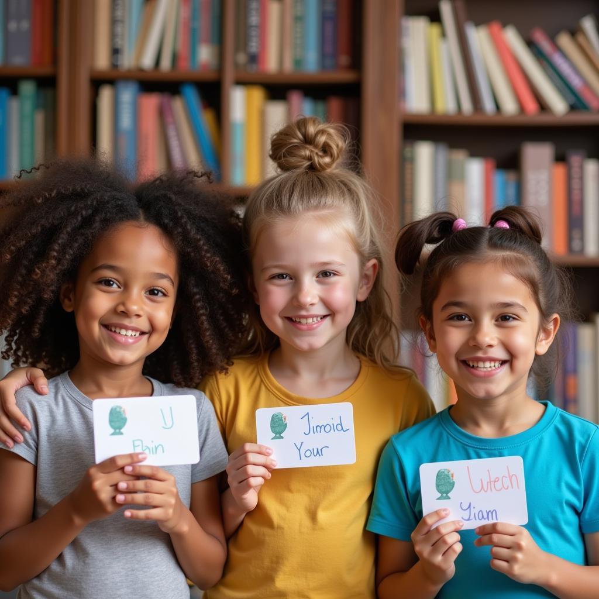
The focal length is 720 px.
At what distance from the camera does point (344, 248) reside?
4.31ft

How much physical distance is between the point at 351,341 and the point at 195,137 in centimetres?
123

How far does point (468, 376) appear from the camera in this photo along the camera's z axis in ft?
3.80

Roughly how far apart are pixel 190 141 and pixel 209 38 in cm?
34

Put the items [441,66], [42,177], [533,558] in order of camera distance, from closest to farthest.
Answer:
[533,558]
[42,177]
[441,66]

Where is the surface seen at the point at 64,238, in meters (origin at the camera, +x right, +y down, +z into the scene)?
(-0.40, -0.10, 1.20)

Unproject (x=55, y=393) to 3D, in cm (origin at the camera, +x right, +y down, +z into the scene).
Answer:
(-41, 16, 121)

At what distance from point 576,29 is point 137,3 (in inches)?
58.4

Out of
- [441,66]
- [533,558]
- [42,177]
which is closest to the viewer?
[533,558]

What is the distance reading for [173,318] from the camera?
1354 mm

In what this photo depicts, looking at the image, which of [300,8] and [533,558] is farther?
[300,8]

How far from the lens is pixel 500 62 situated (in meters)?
2.34

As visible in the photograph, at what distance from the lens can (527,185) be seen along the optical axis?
237 cm

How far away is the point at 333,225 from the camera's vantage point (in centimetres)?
132

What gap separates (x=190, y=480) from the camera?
1229 mm

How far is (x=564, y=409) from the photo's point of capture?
2.38 meters

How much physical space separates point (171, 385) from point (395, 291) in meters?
0.58

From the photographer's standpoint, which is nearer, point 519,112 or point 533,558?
point 533,558

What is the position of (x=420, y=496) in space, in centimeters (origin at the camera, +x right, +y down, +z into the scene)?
(20, 32, 117)

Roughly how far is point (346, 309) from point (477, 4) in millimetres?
1673

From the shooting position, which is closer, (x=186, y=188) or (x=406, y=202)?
(x=186, y=188)

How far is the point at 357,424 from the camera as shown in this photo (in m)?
1.28

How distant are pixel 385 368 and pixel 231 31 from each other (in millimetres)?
1429
